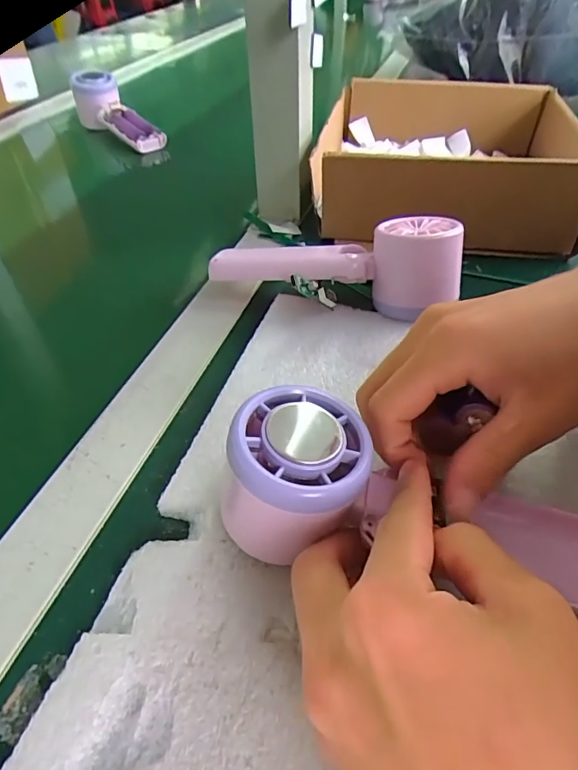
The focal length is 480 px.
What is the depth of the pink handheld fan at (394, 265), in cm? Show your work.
Endpoints: (208, 268), (462, 268)
Physical span ≈ 17.2 cm
Span in pixels = 462 - 208 = 254 px
Depth = focal length · physical span / span in pixels = 480 · 17.2 / 254 = 32.5 cm
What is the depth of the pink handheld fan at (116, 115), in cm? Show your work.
Endpoints: (74, 74), (146, 155)
Physical span ≈ 13.7 cm
Span in pixels = √((146 - 74)² + (155 - 74)²) = 108 px
Depth = focal length · physical span / span in pixels = 480 · 13.7 / 108 = 60.9 cm
